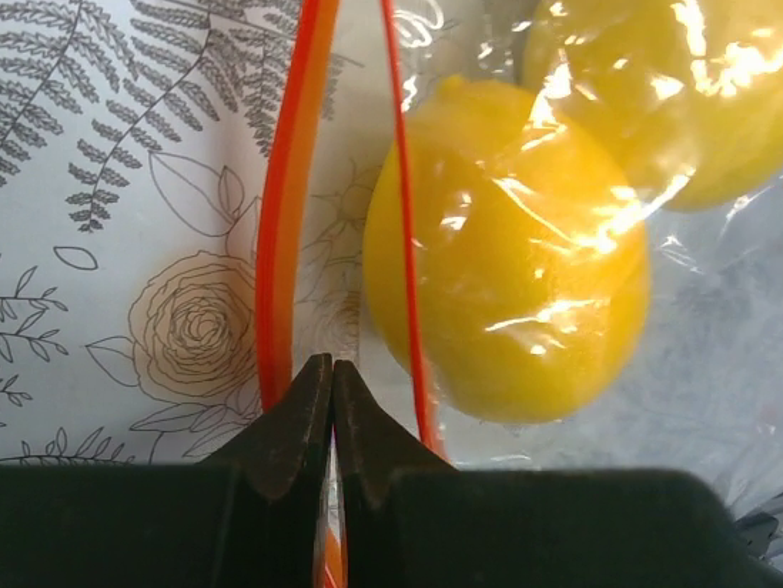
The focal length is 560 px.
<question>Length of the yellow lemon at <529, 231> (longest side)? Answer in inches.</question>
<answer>approx. 3.2 inches</answer>
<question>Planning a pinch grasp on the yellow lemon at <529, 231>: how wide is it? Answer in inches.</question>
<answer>approx. 2.2 inches</answer>
